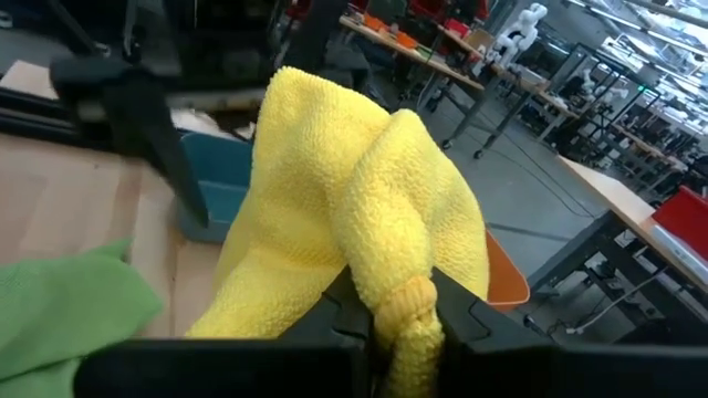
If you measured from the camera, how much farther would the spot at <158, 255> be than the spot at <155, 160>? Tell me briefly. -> 0.213 m more distance.
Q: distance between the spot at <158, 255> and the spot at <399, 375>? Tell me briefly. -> Approximately 0.410 m.
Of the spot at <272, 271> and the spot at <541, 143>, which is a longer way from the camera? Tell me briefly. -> Probably the spot at <541, 143>.
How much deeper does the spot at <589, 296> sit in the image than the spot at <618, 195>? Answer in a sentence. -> It's 0.606 m farther away.
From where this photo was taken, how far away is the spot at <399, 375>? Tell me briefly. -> Maybe 0.069 m.
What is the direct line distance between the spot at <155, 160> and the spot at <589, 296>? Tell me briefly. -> Straight line: 3.007 m.
